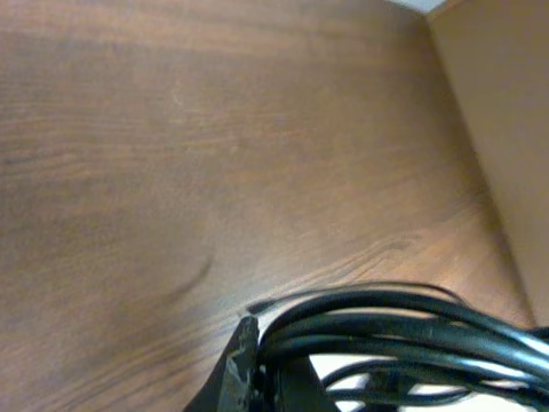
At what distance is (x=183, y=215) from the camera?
0.302 meters

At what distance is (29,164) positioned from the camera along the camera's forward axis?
238mm

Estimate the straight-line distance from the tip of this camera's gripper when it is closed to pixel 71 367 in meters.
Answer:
0.191

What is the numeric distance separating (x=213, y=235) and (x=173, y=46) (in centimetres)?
17.7

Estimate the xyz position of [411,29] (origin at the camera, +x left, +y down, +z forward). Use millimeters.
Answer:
(-271, -350, 732)

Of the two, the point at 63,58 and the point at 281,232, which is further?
the point at 281,232

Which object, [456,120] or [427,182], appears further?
[456,120]

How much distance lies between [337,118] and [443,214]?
271 millimetres

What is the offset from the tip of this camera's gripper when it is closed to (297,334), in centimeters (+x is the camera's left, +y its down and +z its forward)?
(-0.6, -0.6, -1.3)

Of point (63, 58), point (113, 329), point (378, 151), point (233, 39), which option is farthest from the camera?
point (378, 151)

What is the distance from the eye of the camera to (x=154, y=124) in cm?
30.5

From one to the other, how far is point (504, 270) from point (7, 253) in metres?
0.821

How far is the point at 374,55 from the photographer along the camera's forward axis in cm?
59.8

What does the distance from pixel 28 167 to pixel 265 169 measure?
0.204 meters

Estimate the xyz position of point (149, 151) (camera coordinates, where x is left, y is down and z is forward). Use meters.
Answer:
(0.100, -0.043, 0.296)

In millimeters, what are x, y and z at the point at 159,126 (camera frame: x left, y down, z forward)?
(95, -66, 308)

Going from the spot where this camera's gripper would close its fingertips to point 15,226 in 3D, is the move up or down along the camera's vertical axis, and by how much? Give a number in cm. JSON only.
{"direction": "up", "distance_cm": 2.2}

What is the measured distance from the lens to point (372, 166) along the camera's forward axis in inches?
20.00

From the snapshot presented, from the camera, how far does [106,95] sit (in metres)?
0.285

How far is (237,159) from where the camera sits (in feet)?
1.163

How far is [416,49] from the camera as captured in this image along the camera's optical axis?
72.9 centimetres

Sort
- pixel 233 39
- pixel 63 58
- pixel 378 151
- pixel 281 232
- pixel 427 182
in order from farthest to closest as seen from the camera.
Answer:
1. pixel 427 182
2. pixel 378 151
3. pixel 233 39
4. pixel 281 232
5. pixel 63 58

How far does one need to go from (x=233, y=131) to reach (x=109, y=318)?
19.9 centimetres

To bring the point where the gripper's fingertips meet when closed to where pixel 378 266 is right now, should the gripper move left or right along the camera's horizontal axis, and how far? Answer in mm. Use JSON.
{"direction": "right", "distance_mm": 129}

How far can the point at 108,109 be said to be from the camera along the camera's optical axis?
28.3cm

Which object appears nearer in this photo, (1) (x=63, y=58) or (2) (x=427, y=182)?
(1) (x=63, y=58)

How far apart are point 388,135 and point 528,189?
403mm
